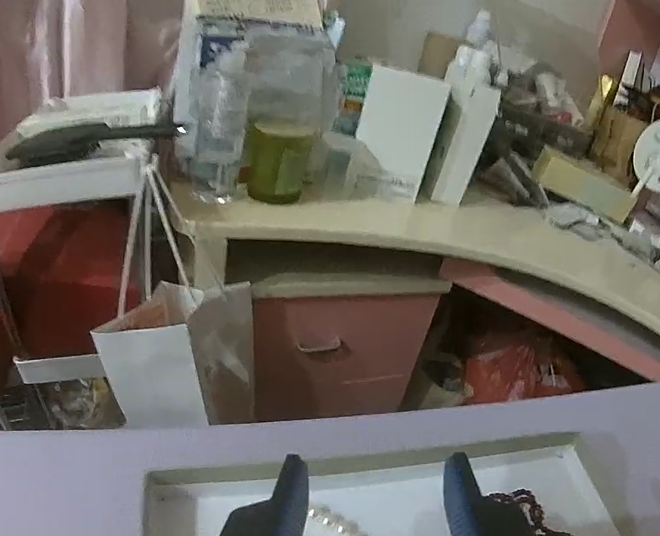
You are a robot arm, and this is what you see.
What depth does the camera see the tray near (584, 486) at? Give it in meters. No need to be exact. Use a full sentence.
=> The camera sees the tray near (584, 486) at a depth of 0.27 metres.
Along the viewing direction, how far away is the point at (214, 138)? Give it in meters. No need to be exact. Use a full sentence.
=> From the lens, the point at (214, 138) is about 0.52 metres away.
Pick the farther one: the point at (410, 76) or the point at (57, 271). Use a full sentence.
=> When the point at (410, 76) and the point at (57, 271) are compared by camera distance, the farther is the point at (410, 76).
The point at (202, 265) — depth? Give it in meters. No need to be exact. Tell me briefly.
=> The depth of the point at (202, 265) is 0.54 metres.
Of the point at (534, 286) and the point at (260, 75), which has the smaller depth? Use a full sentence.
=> In this photo, of the point at (534, 286) and the point at (260, 75), the one closer to the camera is the point at (260, 75).
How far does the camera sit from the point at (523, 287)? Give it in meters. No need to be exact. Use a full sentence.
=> Relative to the camera, the point at (523, 287) sits at a depth of 0.65 metres.
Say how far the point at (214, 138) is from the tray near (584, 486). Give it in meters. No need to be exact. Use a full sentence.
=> The actual distance between the point at (214, 138) and the tray near (584, 486) is close to 0.51 metres.
